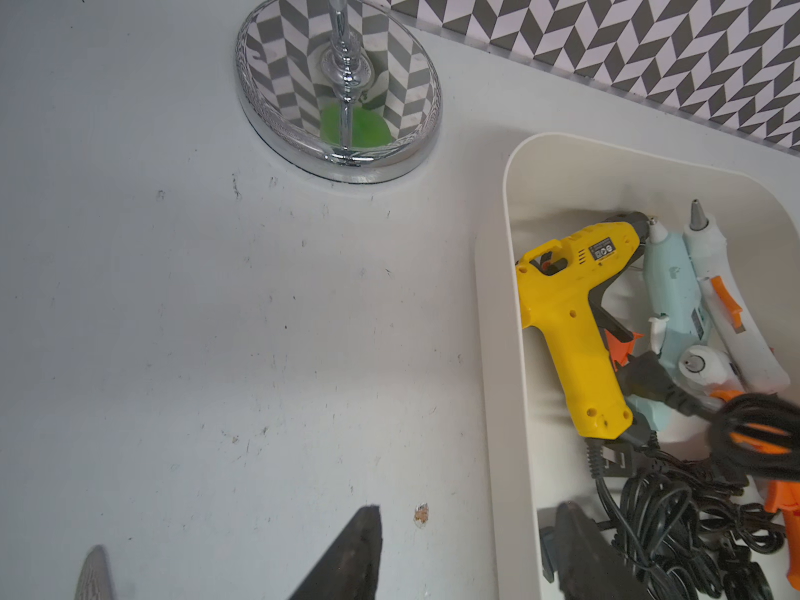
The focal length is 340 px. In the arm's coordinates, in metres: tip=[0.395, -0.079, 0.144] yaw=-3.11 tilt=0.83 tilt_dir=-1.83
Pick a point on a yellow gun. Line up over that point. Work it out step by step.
Yellow gun: pixel (568, 269)
Going straight down, the gripper lands at: (377, 460)
Offset right in the image ≈ 0.112 m
Offset up in the image ≈ 0.110 m
Image right, in the arm's axes = (cos(yaw), sin(yaw)) = (cos(-3.11), sin(-3.11)) = (-1.000, -0.032)
Image up, in the arm's axes = (-sin(yaw), cos(yaw)) = (0.032, -1.000)
Move = offset right × image right + offset up × image up = 0.112 × (-1.000, -0.032) + 0.110 × (0.032, -1.000) = (-0.108, -0.114) m
Goal = tip + move = (0.395, -0.079) + (-0.108, -0.114) = (0.287, -0.193) m
Length of the move = √((-0.108)² + (-0.114)²) = 0.157 m
Lined up before moving (within 0.02 m)? 0.157 ≥ 0.02, so no
